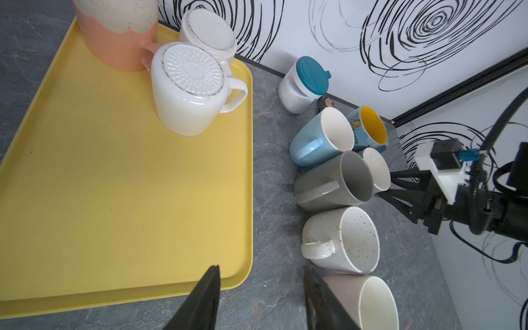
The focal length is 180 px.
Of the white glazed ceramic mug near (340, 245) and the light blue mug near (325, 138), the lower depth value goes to the white glazed ceramic mug.
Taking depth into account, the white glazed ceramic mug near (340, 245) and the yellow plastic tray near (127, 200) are 28.1 cm apart.
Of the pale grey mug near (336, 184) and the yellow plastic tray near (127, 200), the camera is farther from the pale grey mug.
